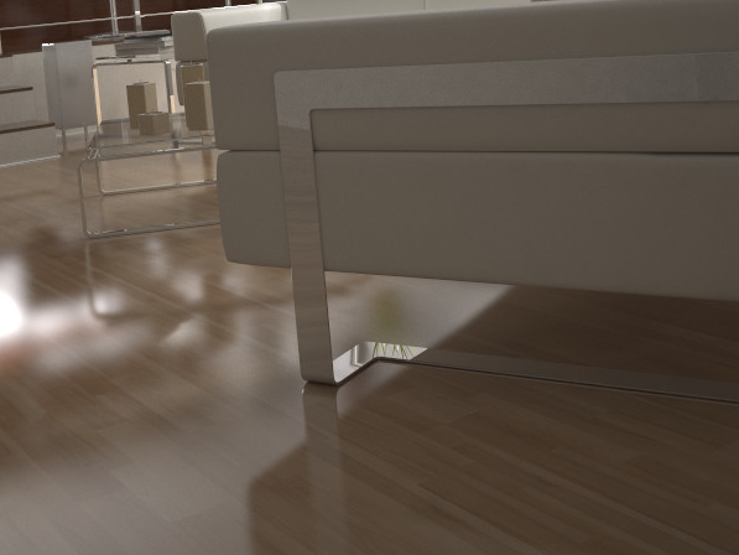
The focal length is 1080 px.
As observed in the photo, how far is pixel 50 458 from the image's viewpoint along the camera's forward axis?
5.29 ft

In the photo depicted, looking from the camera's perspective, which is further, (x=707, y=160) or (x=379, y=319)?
(x=379, y=319)

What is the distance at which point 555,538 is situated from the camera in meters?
1.31

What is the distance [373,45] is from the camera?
5.21ft

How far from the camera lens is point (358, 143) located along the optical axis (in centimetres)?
165

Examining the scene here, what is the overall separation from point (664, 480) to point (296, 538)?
45cm

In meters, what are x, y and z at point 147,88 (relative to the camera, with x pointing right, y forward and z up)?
(-0.67, 3.24, 0.56)

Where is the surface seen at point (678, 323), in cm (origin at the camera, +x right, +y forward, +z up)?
(53, 196, -7)

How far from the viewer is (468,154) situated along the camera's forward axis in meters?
1.57

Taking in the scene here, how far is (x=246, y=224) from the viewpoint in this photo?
1.79 meters

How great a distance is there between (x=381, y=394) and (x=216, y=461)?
30 cm

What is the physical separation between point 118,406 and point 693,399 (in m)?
0.87

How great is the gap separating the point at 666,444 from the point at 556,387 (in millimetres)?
243

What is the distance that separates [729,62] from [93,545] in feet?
3.16

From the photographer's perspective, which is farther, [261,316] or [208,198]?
[208,198]

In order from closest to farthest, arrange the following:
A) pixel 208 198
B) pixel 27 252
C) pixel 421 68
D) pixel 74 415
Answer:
pixel 421 68 < pixel 74 415 < pixel 27 252 < pixel 208 198

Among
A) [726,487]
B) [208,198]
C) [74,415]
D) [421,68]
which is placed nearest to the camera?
[726,487]

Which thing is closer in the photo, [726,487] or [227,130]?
[726,487]

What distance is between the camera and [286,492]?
1460mm

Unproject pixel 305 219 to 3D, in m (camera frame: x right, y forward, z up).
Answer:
(-0.10, 1.73, 0.09)

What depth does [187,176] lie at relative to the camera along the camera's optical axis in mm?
3877

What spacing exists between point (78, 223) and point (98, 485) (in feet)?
5.96

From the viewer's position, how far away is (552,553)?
1279mm
